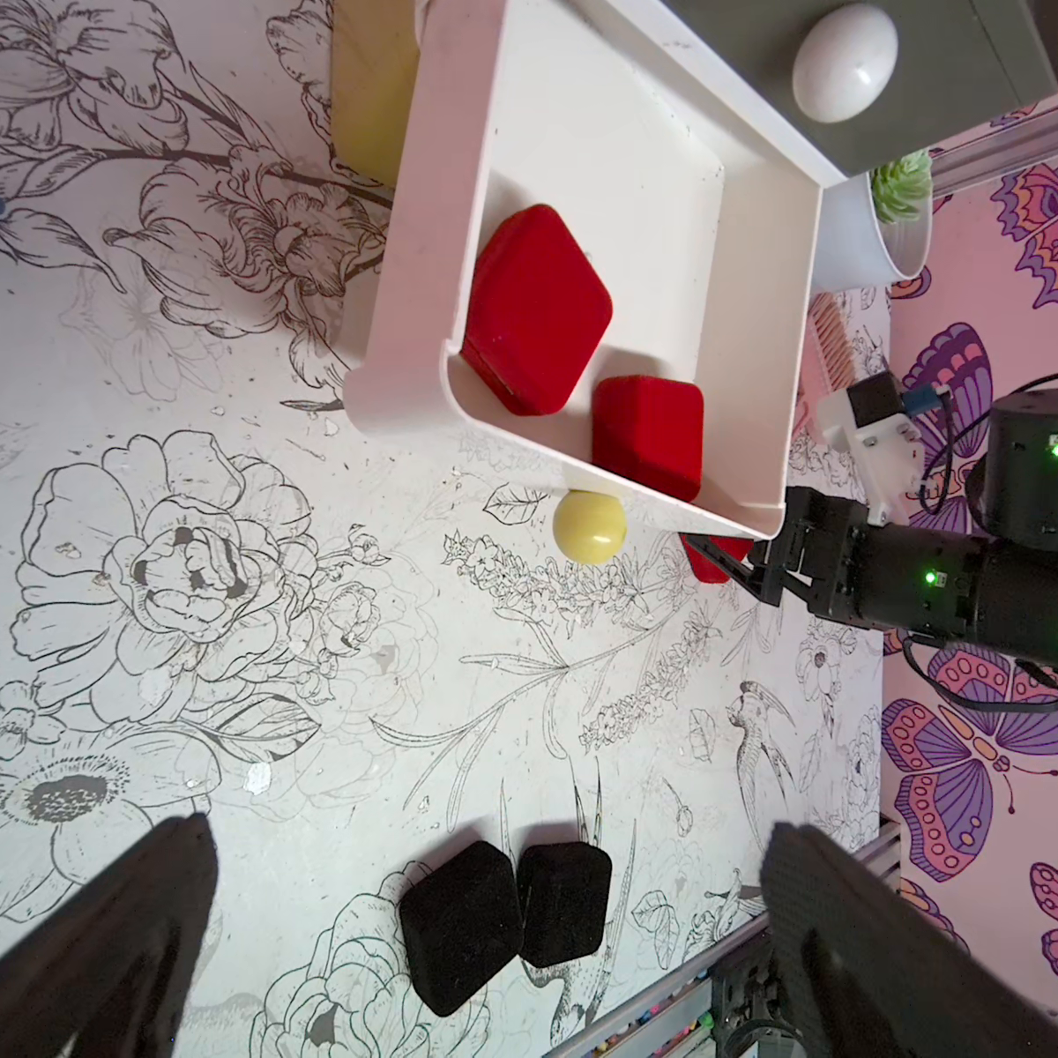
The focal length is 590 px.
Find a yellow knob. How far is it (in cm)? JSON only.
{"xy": [588, 526], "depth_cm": 22.5}
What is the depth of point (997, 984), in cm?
6.2
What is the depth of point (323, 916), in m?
0.267
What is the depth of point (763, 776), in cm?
50.9
